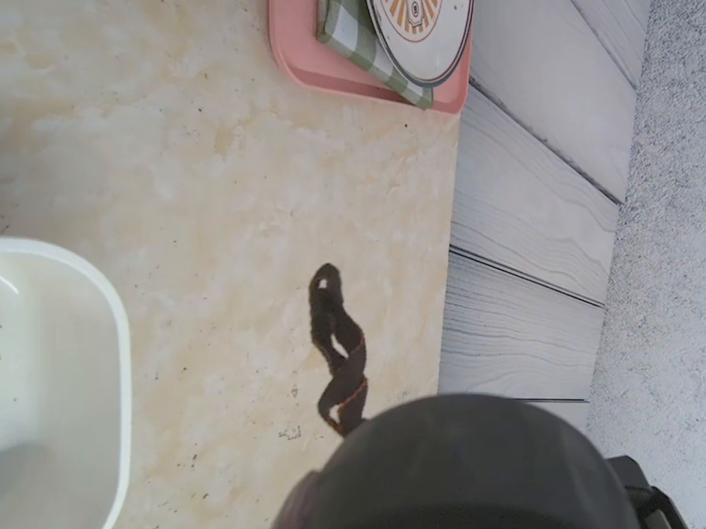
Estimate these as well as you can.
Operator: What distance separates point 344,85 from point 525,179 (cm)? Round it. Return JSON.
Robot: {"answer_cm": 29}
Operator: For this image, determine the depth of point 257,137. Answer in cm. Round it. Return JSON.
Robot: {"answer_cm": 40}
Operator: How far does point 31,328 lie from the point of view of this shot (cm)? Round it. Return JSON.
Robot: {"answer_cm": 30}
